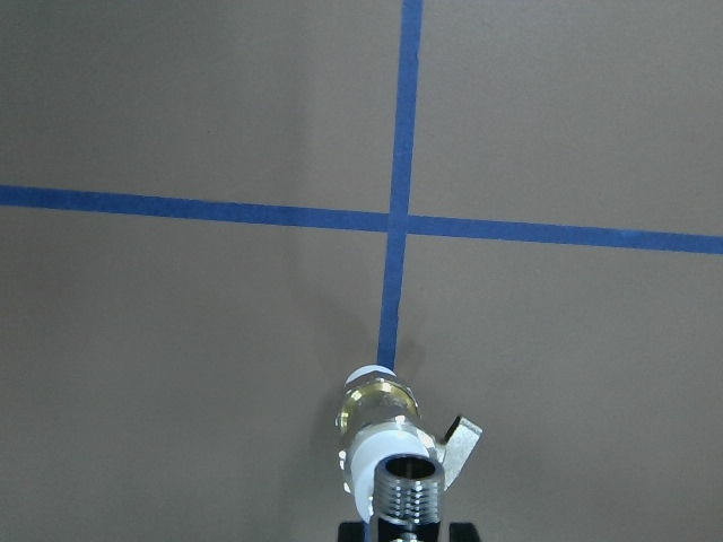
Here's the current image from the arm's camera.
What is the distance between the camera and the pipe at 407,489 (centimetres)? 14.9
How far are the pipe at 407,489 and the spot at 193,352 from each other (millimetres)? 166
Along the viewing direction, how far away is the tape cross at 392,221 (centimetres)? 27.4
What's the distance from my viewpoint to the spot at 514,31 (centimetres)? 26.2
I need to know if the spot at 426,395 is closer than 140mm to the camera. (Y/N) N
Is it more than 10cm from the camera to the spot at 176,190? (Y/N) Y
